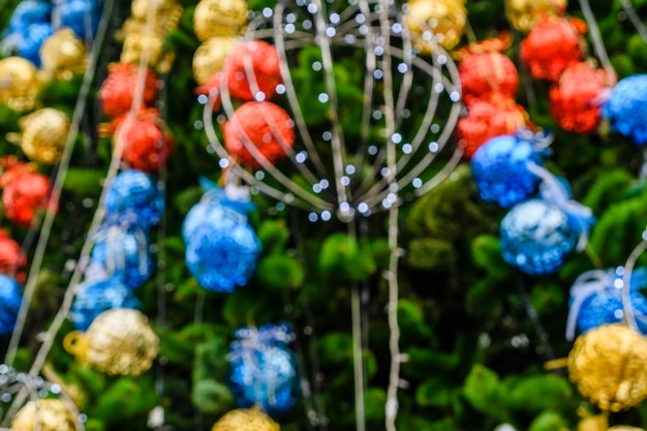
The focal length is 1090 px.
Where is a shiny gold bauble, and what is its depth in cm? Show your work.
Pixel: (116, 343)
Edge pixels: (64, 344), (158, 342)
Apparent size = sqrt((158 - 64)**2 + (344 - 342)**2) = 94 px
Real size ~ 10.8 cm
Depth = focal length * real size / apparent size = 1090 * 10.8 / 94 = 125.2 cm
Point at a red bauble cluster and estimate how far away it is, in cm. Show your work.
Pixel: (488, 94)
Edge pixels: (469, 158), (491, 39)
Apparent size = sqrt((491 - 469)**2 + (158 - 39)**2) = 121 px
Real size ~ 15.4 cm
Depth = focal length * real size / apparent size = 1090 * 15.4 / 121 = 138.7 cm
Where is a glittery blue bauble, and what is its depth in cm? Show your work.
Pixel: (264, 374)
Edge pixels: (244, 338), (284, 411)
Apparent size = sqrt((284 - 244)**2 + (411 - 338)**2) = 83 px
Real size ~ 9.4 cm
Depth = focal length * real size / apparent size = 1090 * 9.4 / 83 = 123.4 cm
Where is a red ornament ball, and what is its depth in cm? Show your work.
Pixel: (489, 122)
Edge pixels: (458, 137), (522, 106)
Apparent size = sqrt((522 - 458)**2 + (137 - 106)**2) = 71 px
Real size ~ 8.9 cm
Depth = focal length * real size / apparent size = 1090 * 8.9 / 71 = 136.6 cm
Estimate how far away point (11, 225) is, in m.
1.59
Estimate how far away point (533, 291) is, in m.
1.23
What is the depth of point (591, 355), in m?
1.10
